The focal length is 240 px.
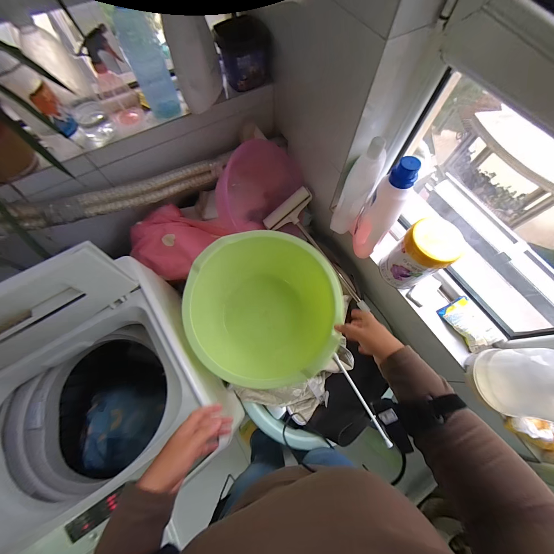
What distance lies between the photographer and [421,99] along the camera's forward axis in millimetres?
521

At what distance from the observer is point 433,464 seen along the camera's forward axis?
12.66 inches

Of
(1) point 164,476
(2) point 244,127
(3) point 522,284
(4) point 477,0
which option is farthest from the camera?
(3) point 522,284

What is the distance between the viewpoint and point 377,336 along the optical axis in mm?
405

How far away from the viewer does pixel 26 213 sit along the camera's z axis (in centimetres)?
57.5

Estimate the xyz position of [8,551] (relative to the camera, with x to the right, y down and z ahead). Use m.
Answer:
(-0.488, 0.499, 0.433)

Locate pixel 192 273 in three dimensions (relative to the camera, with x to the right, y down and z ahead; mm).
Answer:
(-203, -9, 577)

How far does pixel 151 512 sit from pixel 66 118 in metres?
0.820

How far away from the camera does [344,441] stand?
2.274 ft

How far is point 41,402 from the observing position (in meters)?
0.605

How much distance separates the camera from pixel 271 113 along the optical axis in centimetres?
81.8

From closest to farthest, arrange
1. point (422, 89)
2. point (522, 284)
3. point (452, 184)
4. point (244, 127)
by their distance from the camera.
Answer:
point (422, 89)
point (244, 127)
point (522, 284)
point (452, 184)

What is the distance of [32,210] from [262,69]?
2.357ft

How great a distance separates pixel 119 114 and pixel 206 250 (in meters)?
0.464

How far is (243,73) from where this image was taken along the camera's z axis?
2.197 ft

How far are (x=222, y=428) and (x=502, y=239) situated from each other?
123.1 cm

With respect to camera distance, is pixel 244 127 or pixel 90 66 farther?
pixel 244 127

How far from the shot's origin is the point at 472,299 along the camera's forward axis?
681 mm

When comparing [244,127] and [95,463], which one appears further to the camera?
[244,127]

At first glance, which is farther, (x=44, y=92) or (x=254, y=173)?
(x=254, y=173)

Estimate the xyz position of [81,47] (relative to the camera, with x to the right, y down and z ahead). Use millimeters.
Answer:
(-422, -495, 515)

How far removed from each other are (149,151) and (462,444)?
3.212 ft

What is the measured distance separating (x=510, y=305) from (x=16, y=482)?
4.918 ft
